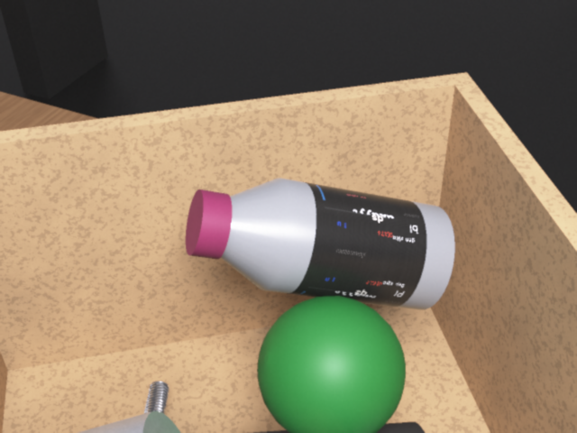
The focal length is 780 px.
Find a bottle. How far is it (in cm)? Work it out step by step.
Position in the image: (326, 242)
Edge pixels: (188, 220), (453, 264)
Span in the image = √((453 - 188)² + (264 - 220)²) = 269 px
Actual span ≈ 12.4 cm
Distance = focal length × actual span / span in the image = 780 × 12.4 / 269 = 36.0 cm
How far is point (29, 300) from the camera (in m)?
0.458
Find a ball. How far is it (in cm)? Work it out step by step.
Position in the image: (331, 368)
Edge pixels: (258, 364), (405, 364)
Span in the image = 405 - 258 = 147 px
Actual span ≈ 6.4 cm
Distance = focal length × actual span / span in the image = 780 × 6.4 / 147 = 34.0 cm
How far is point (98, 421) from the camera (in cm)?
46.0
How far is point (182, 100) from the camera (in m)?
2.073
